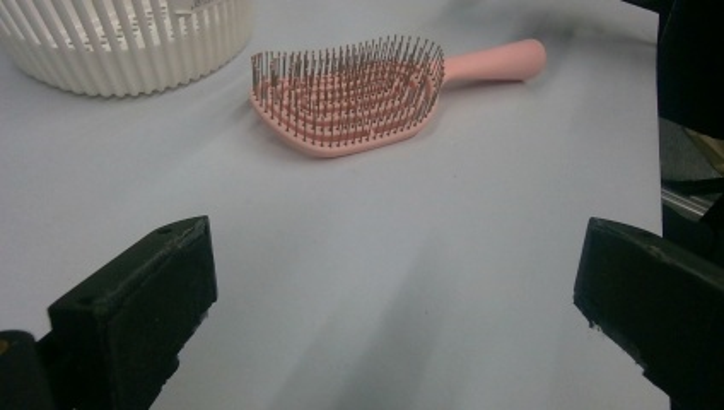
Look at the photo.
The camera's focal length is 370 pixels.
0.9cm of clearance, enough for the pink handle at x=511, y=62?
No.
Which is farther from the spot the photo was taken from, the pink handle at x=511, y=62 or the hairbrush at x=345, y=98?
pink handle
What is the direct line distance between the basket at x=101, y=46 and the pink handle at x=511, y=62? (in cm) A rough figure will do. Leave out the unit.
26
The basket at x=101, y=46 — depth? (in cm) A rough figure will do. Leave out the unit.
19
